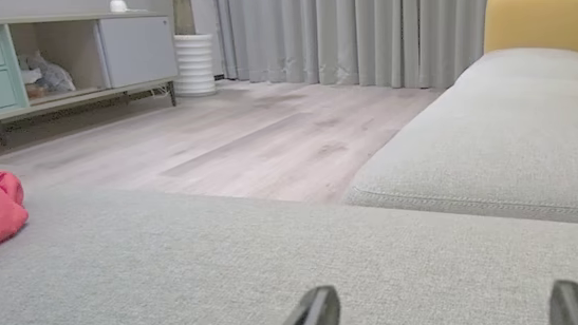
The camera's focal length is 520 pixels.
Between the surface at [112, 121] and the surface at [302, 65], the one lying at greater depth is the surface at [302, 65].
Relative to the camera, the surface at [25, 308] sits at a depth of 38 cm.
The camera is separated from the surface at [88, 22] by 297 cm.
